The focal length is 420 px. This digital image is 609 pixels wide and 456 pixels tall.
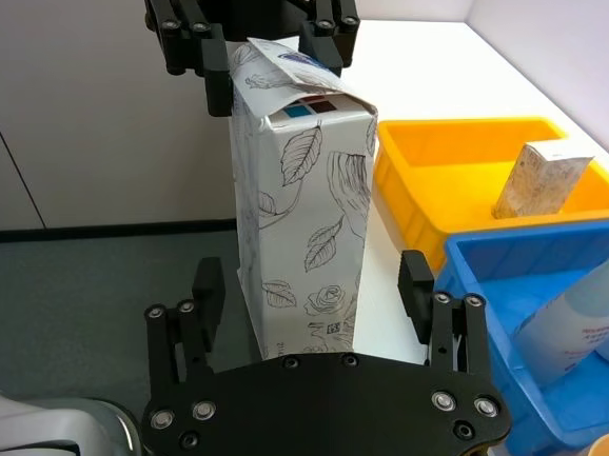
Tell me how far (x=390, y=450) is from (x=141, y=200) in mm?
1195

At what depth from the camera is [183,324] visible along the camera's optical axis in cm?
14.4

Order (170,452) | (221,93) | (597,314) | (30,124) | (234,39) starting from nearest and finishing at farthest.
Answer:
(170,452)
(221,93)
(234,39)
(597,314)
(30,124)

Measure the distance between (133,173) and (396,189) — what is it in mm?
850

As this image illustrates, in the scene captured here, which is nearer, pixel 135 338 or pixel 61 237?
pixel 135 338

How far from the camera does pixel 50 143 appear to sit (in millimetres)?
999

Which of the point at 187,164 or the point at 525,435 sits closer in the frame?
the point at 525,435

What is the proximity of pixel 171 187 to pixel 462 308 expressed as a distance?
111.0 cm

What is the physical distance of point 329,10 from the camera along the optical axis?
175mm

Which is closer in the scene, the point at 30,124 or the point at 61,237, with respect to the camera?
the point at 30,124

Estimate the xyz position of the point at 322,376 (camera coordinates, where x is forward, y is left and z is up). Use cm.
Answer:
(11.8, -0.5, -4.2)

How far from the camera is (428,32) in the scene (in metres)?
0.89

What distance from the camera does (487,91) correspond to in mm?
725

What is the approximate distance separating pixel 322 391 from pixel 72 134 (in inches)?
42.52

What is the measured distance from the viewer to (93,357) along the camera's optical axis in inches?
39.55

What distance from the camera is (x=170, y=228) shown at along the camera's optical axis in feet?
4.18

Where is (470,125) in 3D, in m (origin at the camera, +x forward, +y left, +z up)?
(0.539, -0.216, 0.133)

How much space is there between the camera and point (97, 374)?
3.206ft

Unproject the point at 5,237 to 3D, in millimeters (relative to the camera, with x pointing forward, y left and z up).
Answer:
(1207, 891, -28)

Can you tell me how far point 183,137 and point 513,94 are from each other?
2.453 ft

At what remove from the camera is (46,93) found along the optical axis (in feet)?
2.96

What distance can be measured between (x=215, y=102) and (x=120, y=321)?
1067 mm

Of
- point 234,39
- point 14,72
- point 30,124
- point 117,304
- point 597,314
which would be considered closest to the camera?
point 234,39
